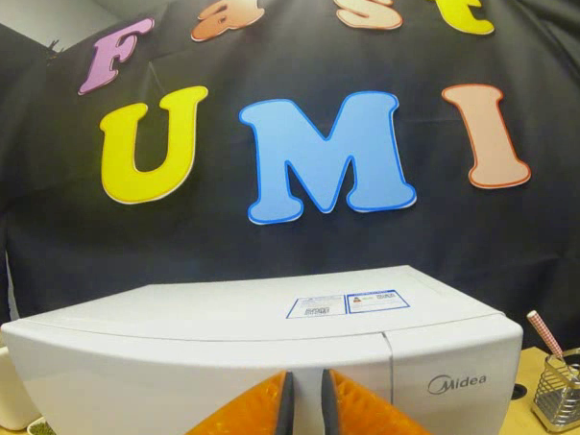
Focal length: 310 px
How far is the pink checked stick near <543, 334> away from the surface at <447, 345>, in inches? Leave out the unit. 11
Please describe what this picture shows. A white Midea appliance stands before a black backdrop decorated with large colourful letters, with orange gripper fingers at the lower edge and a small wire basket to the right.
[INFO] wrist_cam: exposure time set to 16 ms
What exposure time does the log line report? 16 ms
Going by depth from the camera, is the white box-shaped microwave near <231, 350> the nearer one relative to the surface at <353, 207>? yes
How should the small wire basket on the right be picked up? Grasp it gently by its sides and keep it upright.
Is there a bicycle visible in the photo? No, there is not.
